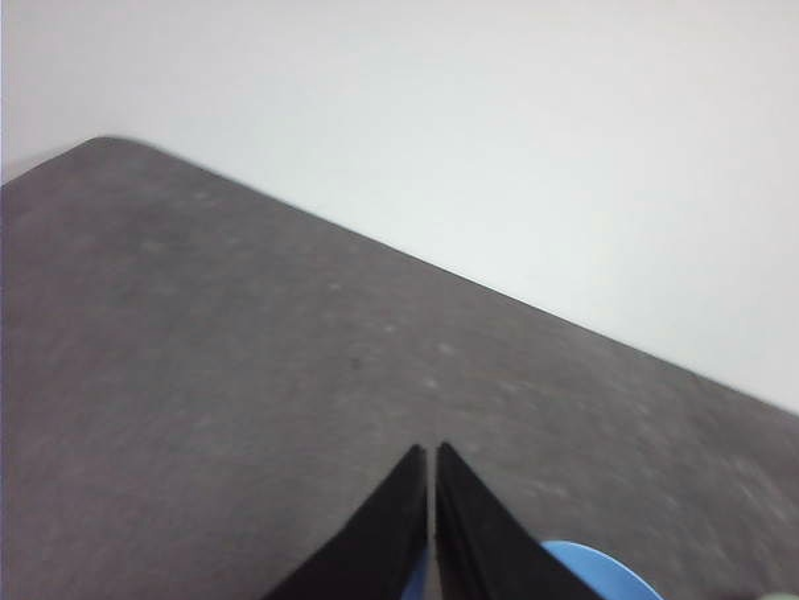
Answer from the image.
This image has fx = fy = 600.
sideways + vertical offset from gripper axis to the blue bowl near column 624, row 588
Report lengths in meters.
Right: 0.123 m / down: 0.231 m

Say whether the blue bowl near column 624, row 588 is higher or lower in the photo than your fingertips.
Lower

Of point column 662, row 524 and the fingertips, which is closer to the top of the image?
The fingertips

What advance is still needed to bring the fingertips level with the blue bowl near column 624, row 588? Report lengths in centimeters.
20.1 cm

